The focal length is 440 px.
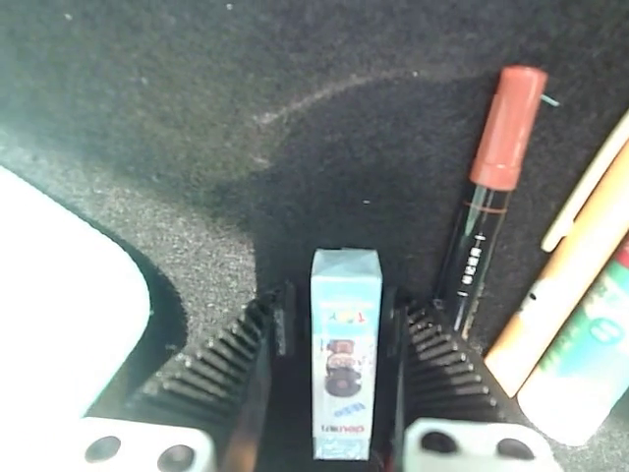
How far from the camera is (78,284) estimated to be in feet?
0.403

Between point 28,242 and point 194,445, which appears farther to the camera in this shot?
point 28,242

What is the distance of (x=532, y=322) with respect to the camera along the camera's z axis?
0.393 ft

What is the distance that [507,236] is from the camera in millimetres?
116

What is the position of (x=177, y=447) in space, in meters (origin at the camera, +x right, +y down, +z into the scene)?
(-0.025, 0.035, 0.074)

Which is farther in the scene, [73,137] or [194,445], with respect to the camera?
[73,137]

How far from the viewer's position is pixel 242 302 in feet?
0.411

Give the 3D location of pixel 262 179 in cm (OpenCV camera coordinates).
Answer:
(-1.6, -1.4, 11.0)

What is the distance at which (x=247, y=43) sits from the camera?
0.098 metres

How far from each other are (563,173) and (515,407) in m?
0.057

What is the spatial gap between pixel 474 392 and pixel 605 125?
0.225 ft

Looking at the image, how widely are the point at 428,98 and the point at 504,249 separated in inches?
1.78

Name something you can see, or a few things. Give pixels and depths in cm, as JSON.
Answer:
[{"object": "orange pencil", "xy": [558, 290], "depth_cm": 11.5}, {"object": "small light-blue eraser box", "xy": [344, 374], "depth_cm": 11.9}, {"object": "red-capped marker", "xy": [488, 206], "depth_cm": 10.7}, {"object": "white-and-green tube", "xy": [590, 369], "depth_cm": 11.7}, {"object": "cream stick", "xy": [590, 182], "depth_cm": 10.7}]

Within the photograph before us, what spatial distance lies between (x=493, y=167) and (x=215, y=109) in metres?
0.066

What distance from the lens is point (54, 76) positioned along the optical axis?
0.102 metres

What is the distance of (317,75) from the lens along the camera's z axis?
0.327 ft

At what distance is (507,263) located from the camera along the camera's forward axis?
119 millimetres
